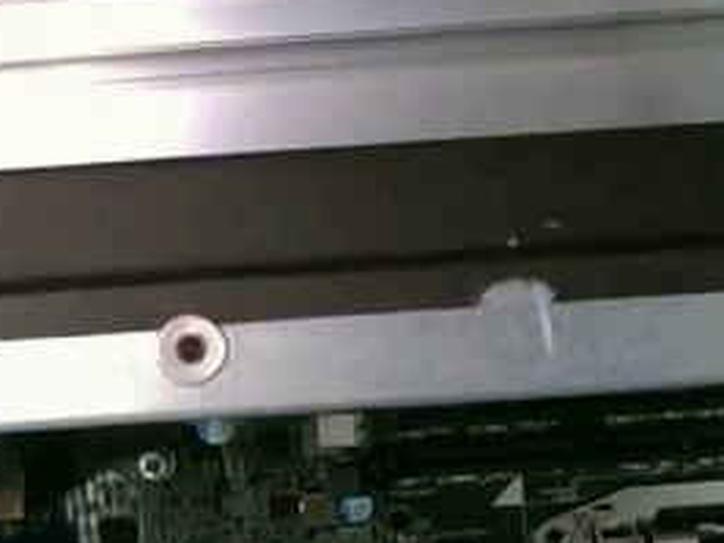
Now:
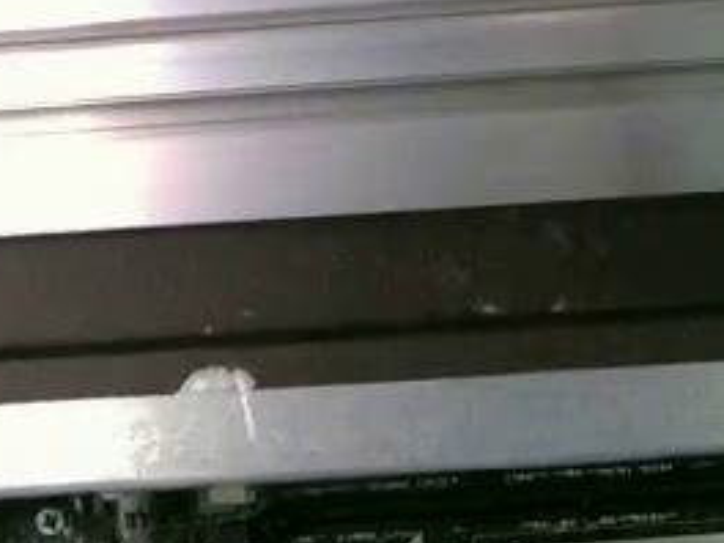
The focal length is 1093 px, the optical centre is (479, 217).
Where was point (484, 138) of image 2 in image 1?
[571, 83]
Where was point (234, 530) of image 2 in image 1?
[343, 472]
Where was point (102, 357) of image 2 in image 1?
[402, 271]
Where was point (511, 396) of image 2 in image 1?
out of view
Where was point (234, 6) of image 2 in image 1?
out of view
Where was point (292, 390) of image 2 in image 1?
[591, 303]
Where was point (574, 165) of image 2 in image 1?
[662, 110]
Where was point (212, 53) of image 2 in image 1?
out of view
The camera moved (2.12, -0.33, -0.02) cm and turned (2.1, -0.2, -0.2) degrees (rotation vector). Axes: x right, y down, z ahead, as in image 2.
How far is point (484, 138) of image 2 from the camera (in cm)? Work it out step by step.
Match in image 1: (571, 83)
Lens distortion: small
With the camera's turn undone = (571, 83) rotated by (-2.1, 0.2, 0.2) degrees = (575, 124)
Disparity in x = 575 - 484 = 91 px
Pixels from centre = 575 - 479 = 96 px
Depth = (focal length * move right - pixels from centre * move ahead) / disparity = (1093 * 2.12 - 96 * (-0.02)) / 91 = (2317.16 - (-1.92)) / 91 = 2319.08 / 91 = 25.5 cm
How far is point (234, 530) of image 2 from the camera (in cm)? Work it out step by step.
Match in image 1: (343, 472)
Lens distortion: small
With the camera's turn undone = (343, 472) rotated by (-2.1, 0.2, 0.2) degrees = (345, 514)
Disparity in x = 345 - 234 = 111 px
Pixels from centre = 345 - 479 = -134 px
Depth = (focal length * move right - pixels from centre * move ahead) / disparity = (1093 * 2.12 - (-134) * (-0.02)) / 111 = (2317.16 - 2.68) / 111 = 2314.48 / 111 = 20.9 cm
